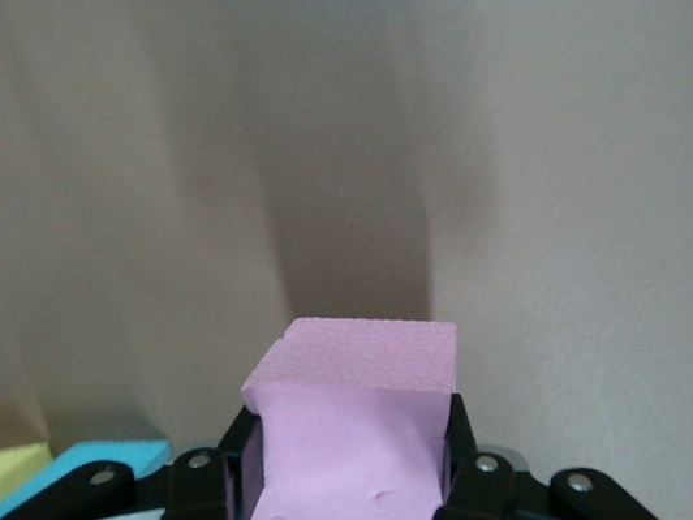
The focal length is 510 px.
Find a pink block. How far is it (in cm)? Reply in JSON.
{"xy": [351, 394], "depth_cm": 13.0}
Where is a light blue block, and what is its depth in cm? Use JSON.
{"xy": [145, 456], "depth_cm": 25.9}
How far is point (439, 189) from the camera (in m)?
0.225
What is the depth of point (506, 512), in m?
0.097
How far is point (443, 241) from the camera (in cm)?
22.9
